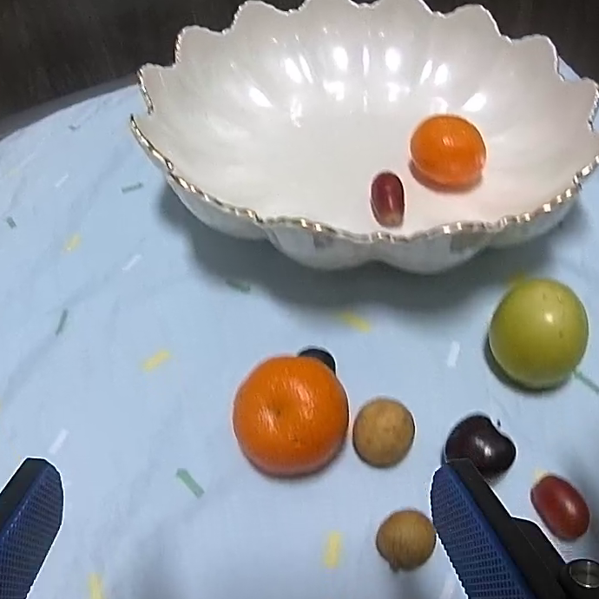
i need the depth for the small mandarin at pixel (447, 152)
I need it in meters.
0.281 meters
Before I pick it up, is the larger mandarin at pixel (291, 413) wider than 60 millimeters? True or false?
false
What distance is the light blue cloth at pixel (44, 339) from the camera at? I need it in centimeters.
27.7 centimeters
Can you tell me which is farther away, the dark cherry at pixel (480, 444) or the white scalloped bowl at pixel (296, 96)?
the white scalloped bowl
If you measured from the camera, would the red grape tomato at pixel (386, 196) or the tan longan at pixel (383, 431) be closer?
the tan longan
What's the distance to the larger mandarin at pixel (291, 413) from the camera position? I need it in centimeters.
20.1 centimeters
